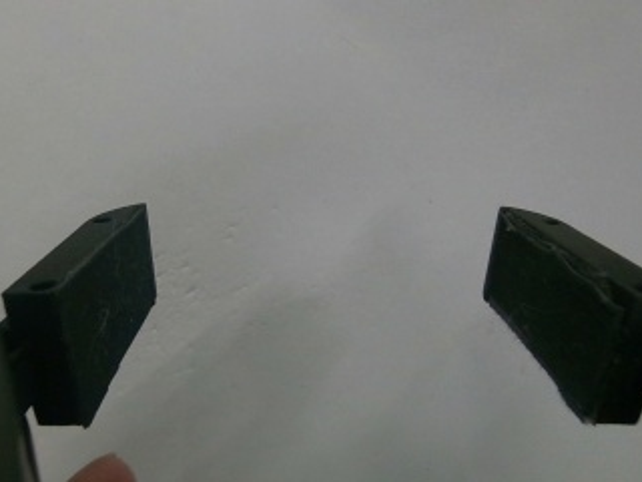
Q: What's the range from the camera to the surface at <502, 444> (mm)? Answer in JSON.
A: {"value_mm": 128}
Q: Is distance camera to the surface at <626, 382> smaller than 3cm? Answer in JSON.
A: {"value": false}
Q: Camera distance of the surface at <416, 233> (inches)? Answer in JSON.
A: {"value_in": 6.2}
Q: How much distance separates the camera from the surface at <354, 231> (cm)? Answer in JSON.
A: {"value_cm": 15.5}
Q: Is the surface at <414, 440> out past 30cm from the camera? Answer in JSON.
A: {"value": false}
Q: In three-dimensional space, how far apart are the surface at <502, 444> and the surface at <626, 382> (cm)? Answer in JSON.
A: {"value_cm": 6.4}
